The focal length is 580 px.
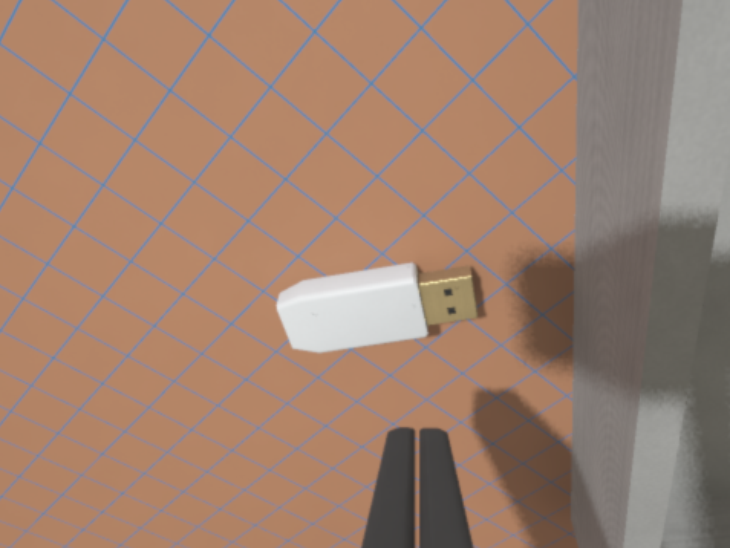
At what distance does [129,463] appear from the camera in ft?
0.58

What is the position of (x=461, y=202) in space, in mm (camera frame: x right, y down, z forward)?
(21, -15, 122)

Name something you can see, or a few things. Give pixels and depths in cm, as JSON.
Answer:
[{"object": "USB stick", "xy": [374, 306], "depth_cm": 12.9}]

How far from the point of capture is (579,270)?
0.12 metres

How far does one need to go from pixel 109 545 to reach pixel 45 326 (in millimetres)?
97

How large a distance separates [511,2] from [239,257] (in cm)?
7.7

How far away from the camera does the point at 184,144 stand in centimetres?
11.8

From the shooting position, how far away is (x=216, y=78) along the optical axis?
4.35 inches

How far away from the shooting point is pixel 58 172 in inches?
4.86

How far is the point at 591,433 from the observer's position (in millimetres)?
135

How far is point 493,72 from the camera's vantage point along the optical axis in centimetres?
10.7

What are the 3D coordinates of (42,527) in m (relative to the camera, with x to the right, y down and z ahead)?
(-0.105, 0.083, 0.198)

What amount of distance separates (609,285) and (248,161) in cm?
7.4

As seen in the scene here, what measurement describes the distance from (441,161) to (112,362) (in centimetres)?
9.9

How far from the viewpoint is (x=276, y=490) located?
0.598 ft
